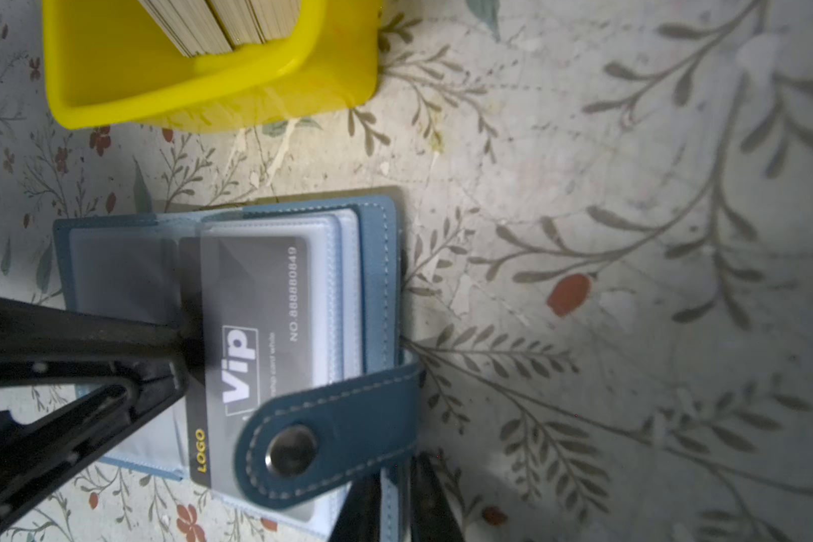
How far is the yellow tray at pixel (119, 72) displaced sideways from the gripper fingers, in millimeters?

88 mm to the left.

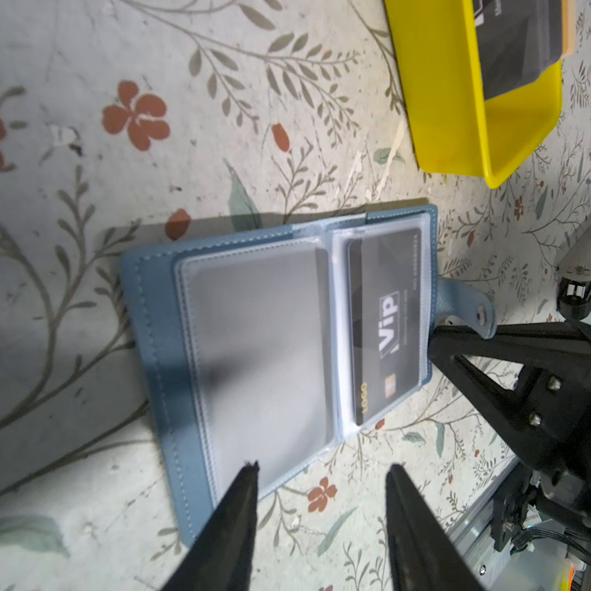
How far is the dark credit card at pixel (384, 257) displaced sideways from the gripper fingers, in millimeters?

32 mm to the right.

